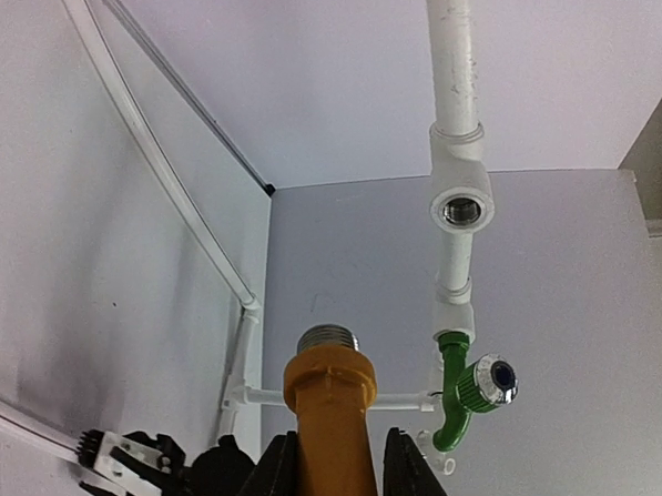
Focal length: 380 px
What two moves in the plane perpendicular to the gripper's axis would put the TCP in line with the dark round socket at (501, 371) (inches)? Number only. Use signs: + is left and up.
[-4.2, -3.4]

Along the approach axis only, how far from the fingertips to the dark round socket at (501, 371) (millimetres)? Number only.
119

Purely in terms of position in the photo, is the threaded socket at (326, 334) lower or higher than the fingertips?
higher

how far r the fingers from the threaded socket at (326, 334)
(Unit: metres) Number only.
0.036

